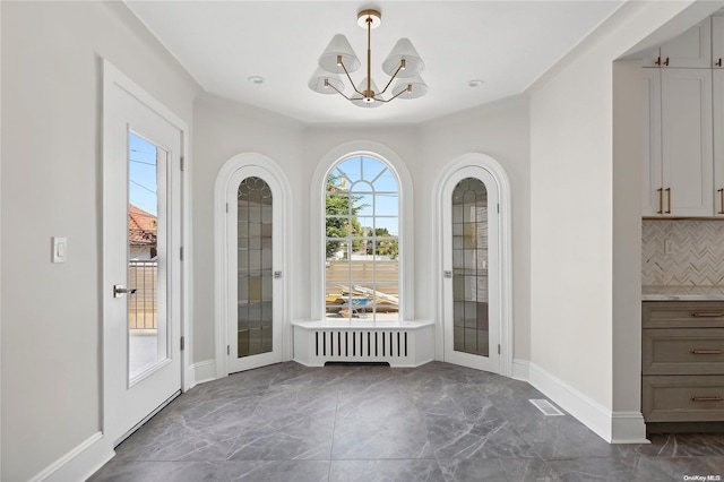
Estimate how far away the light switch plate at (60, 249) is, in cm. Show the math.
Endpoints: (59, 236), (59, 263)
True size ≈ 12.2 cm
Size in the image = 263 - 236 = 27 px
Focal length ≈ 390 px
Depth = focal length · true size / size in the image = 390 · 12.2 / 27 = 176.2 cm
